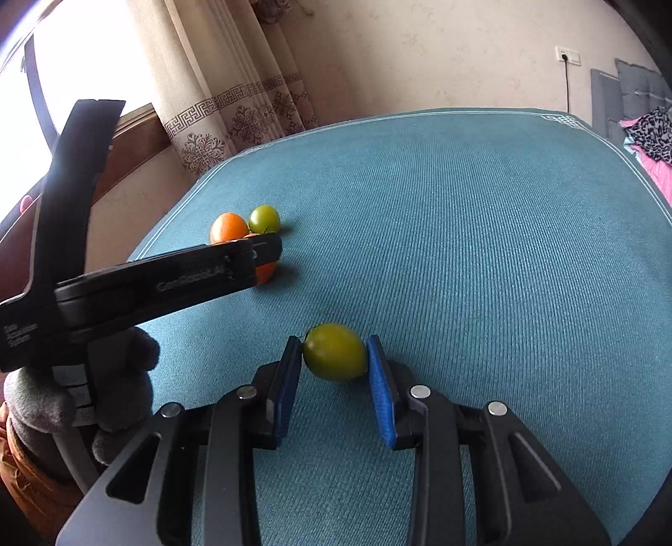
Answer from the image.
Of the point at x=366, y=187 and the point at x=447, y=237, which one is farther from the camera? Format: JSON
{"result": "point at x=366, y=187"}
Is the point at x=279, y=352 less than 0.06 meters away from where the picture was taken? Format: JSON
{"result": false}
Out of the point at x=478, y=404 and the point at x=324, y=70, which one is the farther away? Format: JSON
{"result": "point at x=324, y=70"}
If I drew a straight line from the point at x=197, y=189 to the point at x=366, y=187, how long would it be? (in m) Round it. Format: JSON
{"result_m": 0.35}
From where this photo was taken, how far away is the point at x=197, y=189? (in m) Round it. Format: JSON
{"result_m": 0.42}
